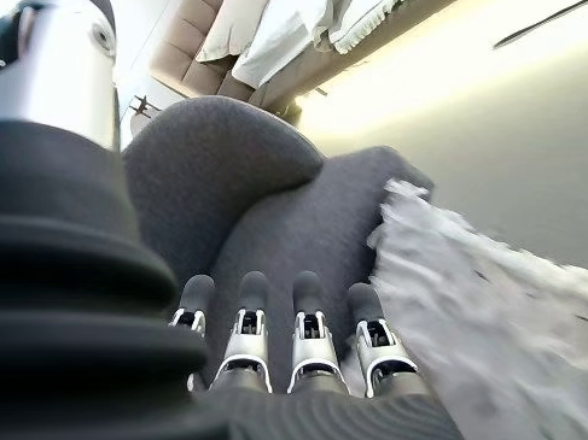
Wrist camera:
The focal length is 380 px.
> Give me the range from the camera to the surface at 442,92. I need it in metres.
Approx. 1.254 m.
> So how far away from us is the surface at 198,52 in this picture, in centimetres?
Approx. 235.1 cm.
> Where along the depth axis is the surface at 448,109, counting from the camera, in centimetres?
Approx. 119.5 cm.
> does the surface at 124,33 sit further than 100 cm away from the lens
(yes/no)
Yes.
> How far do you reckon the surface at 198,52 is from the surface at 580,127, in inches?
Approx. 83.3 in.
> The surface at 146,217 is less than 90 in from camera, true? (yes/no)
Yes.
